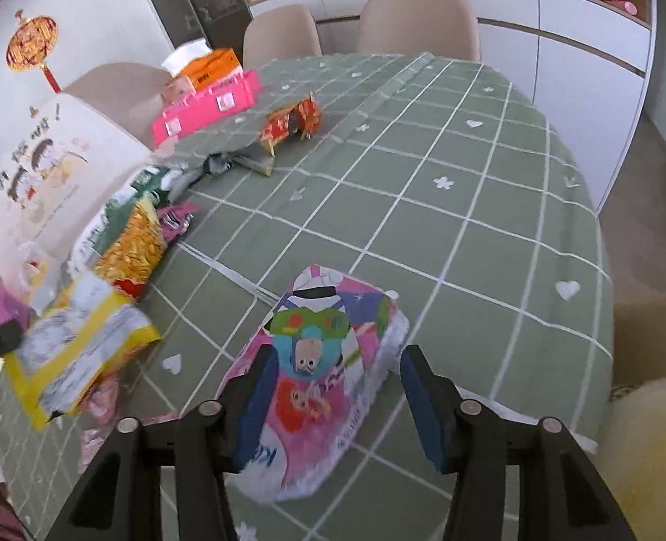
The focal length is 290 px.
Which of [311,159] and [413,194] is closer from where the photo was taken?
[413,194]

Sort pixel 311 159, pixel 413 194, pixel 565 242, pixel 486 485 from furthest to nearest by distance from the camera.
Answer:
pixel 311 159
pixel 413 194
pixel 565 242
pixel 486 485

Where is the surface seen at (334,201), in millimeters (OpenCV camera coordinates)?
(1, -48, 198)

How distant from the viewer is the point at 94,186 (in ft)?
1.002

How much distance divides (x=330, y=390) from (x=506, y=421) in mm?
74

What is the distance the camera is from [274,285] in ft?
0.558

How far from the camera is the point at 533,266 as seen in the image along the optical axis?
0.444 feet

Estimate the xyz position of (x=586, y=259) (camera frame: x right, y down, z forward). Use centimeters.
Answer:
(15.3, -0.7, 12.6)

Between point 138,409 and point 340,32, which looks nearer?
point 138,409

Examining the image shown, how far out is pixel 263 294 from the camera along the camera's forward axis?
0.168 meters

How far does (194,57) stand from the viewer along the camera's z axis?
1.327 feet

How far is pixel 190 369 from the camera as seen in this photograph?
0.151 meters

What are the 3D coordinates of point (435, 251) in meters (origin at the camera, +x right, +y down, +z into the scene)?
(0.058, -0.011, 0.157)

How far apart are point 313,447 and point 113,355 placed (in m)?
0.129

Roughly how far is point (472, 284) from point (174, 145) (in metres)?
0.417

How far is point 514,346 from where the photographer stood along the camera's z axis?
0.116 metres

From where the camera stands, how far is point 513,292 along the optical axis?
131mm

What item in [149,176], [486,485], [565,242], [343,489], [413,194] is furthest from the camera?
[149,176]

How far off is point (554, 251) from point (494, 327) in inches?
2.64

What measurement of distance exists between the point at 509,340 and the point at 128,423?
15.7 cm

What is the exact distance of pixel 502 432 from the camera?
0.200ft

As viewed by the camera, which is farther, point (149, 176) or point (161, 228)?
point (149, 176)

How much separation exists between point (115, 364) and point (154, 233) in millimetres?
99
